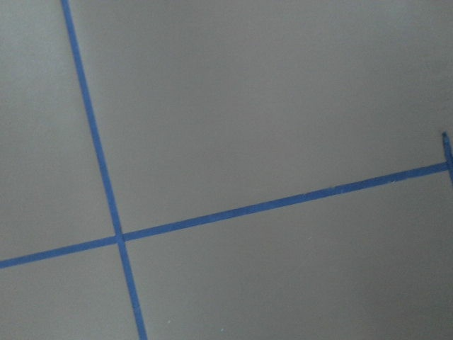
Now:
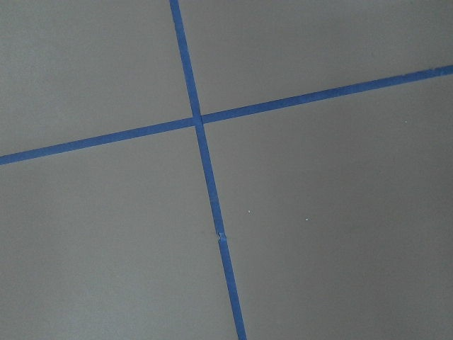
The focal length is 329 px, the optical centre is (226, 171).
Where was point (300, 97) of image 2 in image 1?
[211, 216]
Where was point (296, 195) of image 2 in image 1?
[211, 307]
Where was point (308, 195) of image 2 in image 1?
[222, 307]
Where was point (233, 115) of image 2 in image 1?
[151, 233]
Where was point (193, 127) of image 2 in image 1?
[115, 245]
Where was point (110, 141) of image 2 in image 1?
[46, 257]
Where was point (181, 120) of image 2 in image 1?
[106, 238]
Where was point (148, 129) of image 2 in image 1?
[78, 247]
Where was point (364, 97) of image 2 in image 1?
[270, 215]
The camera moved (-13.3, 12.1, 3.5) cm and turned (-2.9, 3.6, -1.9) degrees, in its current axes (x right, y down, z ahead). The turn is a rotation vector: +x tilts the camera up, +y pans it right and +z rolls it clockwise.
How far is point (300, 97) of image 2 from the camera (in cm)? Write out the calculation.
Same point in image 1: (211, 216)
Lens distortion: small
With the camera's turn undone = (211, 216) rotated by (2.9, -3.6, 1.9) degrees = (189, 198)
Shift in x = 189 - 300 = -111 px
Pixels from centre = 189 - 226 = -37 px
Depth = (focal length · move right - pixels from centre · move ahead) / shift = (329 · (-13.3) - (-37) · 3.5) / (-111) = (-4375.7 - (-129.5)) / (-111) = -4246.2 / (-111) = 38.3 cm
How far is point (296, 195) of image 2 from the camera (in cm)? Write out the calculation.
Same point in image 1: (211, 307)
Lens distortion: small
With the camera's turn undone = (211, 307) rotated by (2.9, -3.6, 1.9) degrees = (187, 288)
Shift in x = 187 - 296 = -109 px
Pixels from centre = 187 - 226 = -39 px
Depth = (focal length · move right - pixels from centre · move ahead) / shift = (329 · (-13.3) - (-39) · 3.5) / (-109) = (-4375.7 - (-136.5)) / (-109) = -4239.2 / (-109) = 38.9 cm
